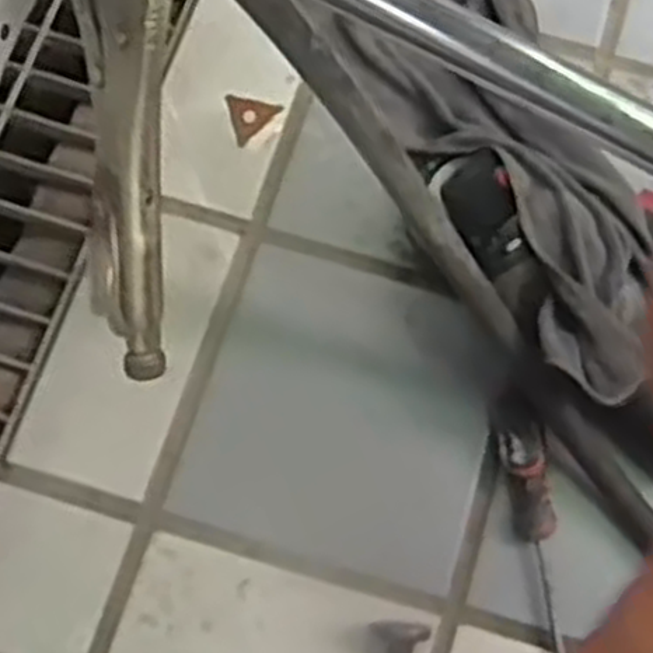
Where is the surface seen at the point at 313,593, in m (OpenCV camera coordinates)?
(-0.007, 0.173, 0.730)

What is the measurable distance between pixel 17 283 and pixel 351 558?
31.5 cm

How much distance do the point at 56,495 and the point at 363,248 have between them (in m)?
0.27

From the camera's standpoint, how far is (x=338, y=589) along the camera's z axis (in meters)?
0.73

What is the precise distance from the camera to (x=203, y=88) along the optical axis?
836mm

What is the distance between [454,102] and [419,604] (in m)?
0.35

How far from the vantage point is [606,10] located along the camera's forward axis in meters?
0.84

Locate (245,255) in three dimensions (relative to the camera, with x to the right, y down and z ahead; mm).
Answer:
(-57, -52, 795)

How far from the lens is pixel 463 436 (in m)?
0.75

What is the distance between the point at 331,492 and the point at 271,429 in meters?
0.06

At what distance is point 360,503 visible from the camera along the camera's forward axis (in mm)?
740

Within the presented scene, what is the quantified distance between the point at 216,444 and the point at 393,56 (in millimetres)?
315

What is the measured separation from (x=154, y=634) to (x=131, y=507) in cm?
8.3

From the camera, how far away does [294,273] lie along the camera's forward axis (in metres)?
0.79

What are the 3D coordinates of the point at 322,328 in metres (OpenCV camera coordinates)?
(-0.002, 0.001, 0.774)

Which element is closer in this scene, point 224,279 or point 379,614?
point 379,614

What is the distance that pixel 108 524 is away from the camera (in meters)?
0.75

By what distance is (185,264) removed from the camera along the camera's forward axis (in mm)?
814

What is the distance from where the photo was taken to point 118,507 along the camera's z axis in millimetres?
759
